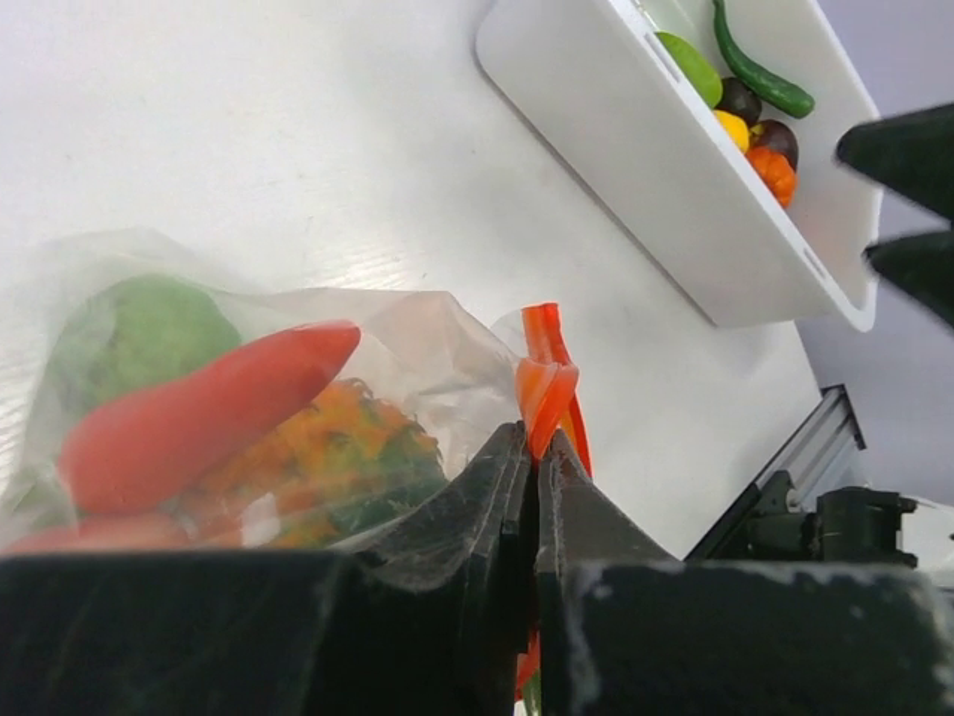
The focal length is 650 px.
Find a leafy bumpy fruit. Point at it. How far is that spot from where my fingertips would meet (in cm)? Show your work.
Where the fingertips would meet: at (537, 437), depth ≈ 14.9 cm
Leafy bumpy fruit: at (148, 331), depth ≈ 30.9 cm
Forward = object depth − fingertip depth = 30.9 − 14.9 = 16.0 cm
Right of the fingertips ≈ -19.3 cm
Down from the fingertips ≈ -3.3 cm
Total distance = √(forward² + right² + down²) = √(16.0² + (-19.3)² + (-3.3)²) = 25.3 cm
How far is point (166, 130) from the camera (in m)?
0.337
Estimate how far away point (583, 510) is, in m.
0.095
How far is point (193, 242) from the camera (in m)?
0.336
